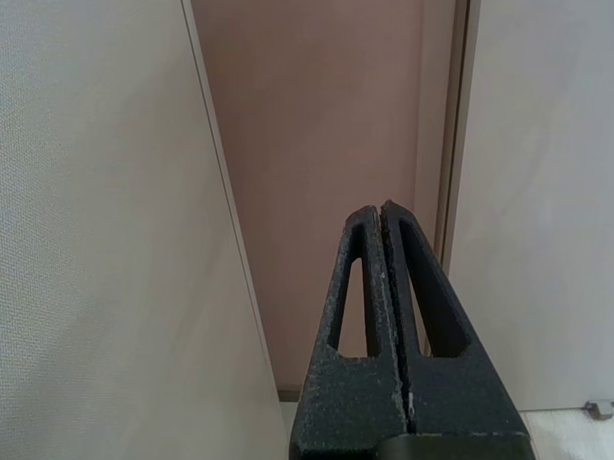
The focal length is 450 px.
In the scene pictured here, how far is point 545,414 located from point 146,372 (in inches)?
30.63

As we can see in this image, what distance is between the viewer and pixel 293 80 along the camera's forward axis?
1.891 ft

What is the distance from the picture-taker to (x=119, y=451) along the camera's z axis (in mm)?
297

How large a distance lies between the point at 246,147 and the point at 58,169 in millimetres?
393

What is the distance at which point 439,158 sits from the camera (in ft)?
1.93

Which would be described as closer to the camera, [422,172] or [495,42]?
[495,42]

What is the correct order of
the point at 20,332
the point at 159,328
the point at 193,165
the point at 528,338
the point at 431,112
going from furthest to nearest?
the point at 528,338 → the point at 431,112 → the point at 193,165 → the point at 159,328 → the point at 20,332

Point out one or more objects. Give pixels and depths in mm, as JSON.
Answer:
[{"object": "doorstop", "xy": [599, 408], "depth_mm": 770}]

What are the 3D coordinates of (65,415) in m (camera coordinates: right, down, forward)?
(-0.131, 0.101, 0.248)

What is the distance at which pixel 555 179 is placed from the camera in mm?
536

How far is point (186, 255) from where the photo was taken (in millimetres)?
427

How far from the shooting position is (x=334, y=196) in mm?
662

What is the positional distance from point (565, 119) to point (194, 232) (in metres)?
0.43

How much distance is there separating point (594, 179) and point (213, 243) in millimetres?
471

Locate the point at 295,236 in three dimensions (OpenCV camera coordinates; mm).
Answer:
(-15, 10, 709)

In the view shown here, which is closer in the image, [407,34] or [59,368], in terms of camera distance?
[59,368]

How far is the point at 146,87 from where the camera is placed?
1.187 feet

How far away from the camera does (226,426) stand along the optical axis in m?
0.51
